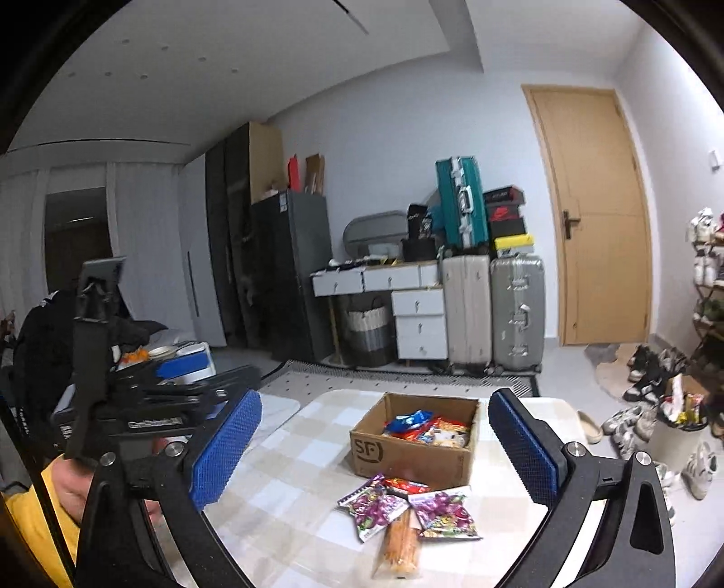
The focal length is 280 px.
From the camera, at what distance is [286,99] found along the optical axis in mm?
2262

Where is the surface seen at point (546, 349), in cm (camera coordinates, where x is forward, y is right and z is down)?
(202.5, 148.6, 31.7)

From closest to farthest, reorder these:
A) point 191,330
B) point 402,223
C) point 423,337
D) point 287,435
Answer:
1. point 287,435
2. point 423,337
3. point 402,223
4. point 191,330

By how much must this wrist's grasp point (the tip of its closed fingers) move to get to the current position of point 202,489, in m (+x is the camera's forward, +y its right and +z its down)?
(-0.069, -0.054, 0.018)

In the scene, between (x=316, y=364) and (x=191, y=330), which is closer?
(x=316, y=364)

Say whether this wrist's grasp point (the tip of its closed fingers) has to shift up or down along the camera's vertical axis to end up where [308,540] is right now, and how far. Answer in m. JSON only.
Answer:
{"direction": "down", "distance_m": 0.322}

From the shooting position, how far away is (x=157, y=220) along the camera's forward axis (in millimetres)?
2718

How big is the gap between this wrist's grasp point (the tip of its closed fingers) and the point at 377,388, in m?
1.777

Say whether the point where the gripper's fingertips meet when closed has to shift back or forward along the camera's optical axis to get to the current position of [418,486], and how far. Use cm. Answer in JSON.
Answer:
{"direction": "forward", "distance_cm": 24.0}

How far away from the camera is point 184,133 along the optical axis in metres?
2.108

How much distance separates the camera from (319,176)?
99.93 inches

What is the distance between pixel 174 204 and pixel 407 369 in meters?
3.689

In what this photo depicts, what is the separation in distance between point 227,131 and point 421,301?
3059 mm

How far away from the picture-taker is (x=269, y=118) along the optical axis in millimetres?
2655

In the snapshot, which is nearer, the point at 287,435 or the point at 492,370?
the point at 287,435

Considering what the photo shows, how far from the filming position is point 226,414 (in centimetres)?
8.9

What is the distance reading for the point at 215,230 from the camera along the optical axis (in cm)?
274.5

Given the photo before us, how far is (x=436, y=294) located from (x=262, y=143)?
2.458m

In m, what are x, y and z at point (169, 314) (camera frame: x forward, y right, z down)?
(2.982, -2.725, 0.028)

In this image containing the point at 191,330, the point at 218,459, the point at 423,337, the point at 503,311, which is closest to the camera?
the point at 218,459

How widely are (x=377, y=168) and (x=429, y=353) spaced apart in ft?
5.687

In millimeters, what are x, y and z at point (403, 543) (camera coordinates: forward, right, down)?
(280, 41, 318)

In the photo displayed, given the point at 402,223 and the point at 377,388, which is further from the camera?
the point at 402,223

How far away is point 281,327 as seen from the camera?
2.521 metres

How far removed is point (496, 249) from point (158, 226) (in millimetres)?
3918

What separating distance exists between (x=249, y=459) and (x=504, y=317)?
1.652 meters

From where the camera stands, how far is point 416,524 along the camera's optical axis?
310 mm
